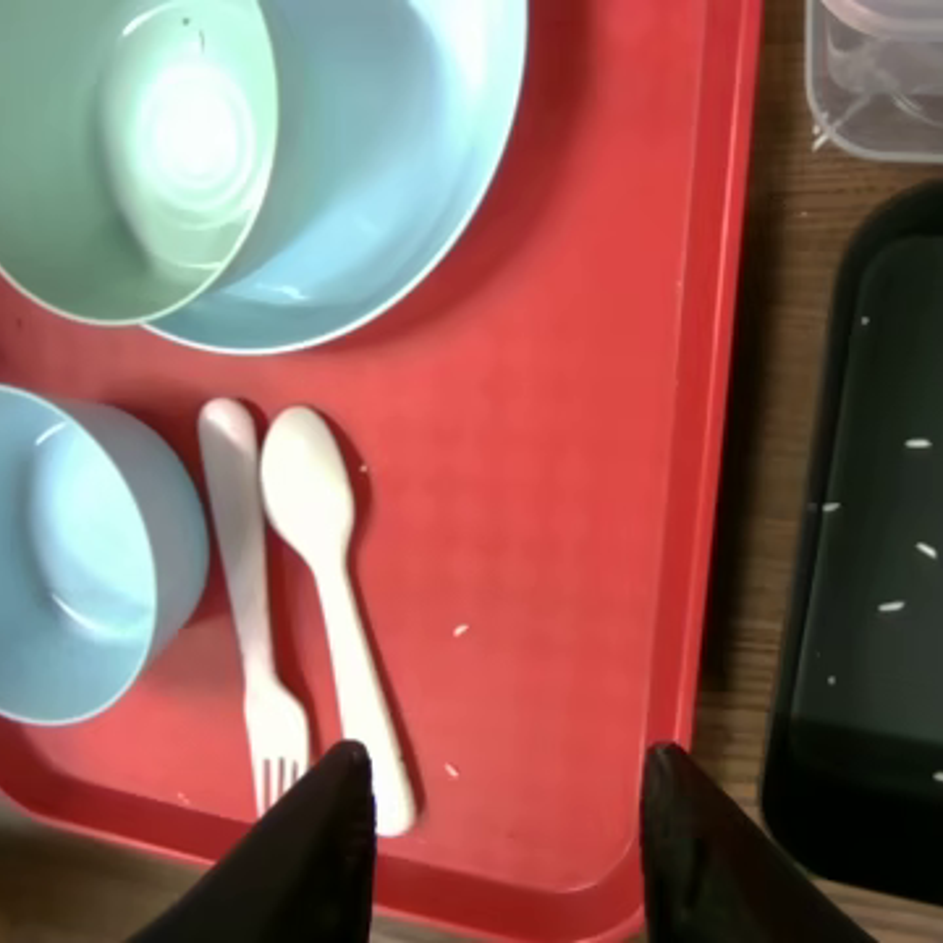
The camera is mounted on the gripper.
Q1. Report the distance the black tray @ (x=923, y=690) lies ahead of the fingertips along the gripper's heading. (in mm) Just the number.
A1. 132

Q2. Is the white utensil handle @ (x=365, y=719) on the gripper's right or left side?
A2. left

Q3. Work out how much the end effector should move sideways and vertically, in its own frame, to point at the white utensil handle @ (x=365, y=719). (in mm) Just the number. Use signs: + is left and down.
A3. [51, 137]

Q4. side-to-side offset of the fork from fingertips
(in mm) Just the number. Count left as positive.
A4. 86

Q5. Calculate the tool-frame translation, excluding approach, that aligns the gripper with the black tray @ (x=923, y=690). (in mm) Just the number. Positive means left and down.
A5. [-124, 94]

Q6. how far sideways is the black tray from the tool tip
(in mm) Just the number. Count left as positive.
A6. -124

